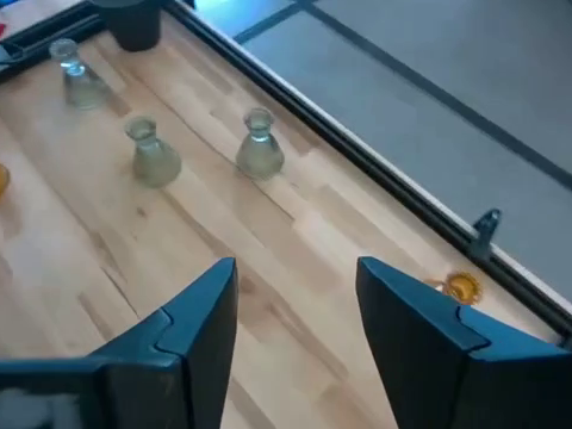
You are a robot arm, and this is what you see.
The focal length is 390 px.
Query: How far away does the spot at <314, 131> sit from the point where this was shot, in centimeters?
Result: 60.7 centimeters.
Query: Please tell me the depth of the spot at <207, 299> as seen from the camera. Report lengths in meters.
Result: That's 0.077 meters.
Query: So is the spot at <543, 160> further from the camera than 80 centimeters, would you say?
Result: yes
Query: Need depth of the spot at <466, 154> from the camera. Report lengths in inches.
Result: Roughly 69.1 inches.
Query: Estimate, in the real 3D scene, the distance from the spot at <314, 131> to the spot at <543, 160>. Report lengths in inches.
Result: Roughly 62.6 inches.
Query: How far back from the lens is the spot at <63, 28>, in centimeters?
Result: Estimated at 67.8 centimeters.
